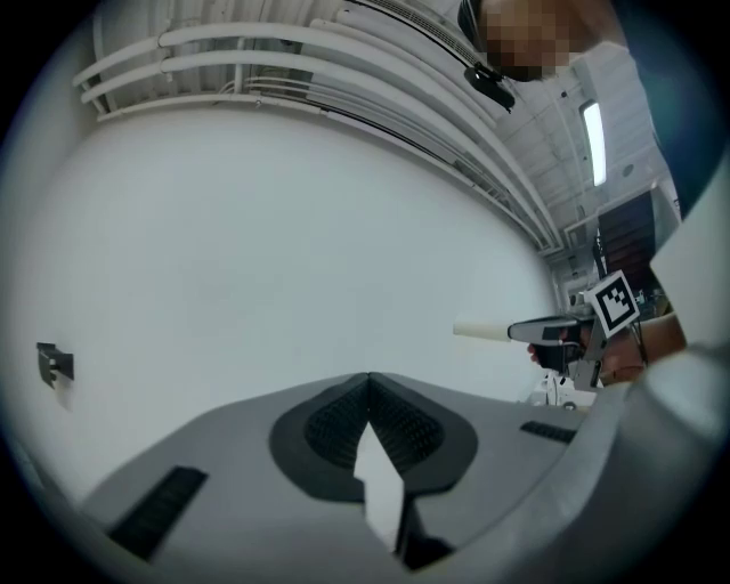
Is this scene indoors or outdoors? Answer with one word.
Indoors

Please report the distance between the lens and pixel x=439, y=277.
Its depth is about 80 centimetres.

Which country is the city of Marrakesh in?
Marrakesh is in Morocco.

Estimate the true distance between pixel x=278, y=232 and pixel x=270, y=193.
Just about 18 centimetres.

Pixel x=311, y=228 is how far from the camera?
That's 57 centimetres.

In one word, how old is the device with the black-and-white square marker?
Unknown

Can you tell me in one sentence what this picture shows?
A fisheye view past a grey gripper with dark textured jaws shows a large pale wall, pipes along the ceiling, and a person at the right near a handheld device with a black-and-white square marker.

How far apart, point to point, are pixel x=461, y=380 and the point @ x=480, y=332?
They're about 62 centimetres apart.

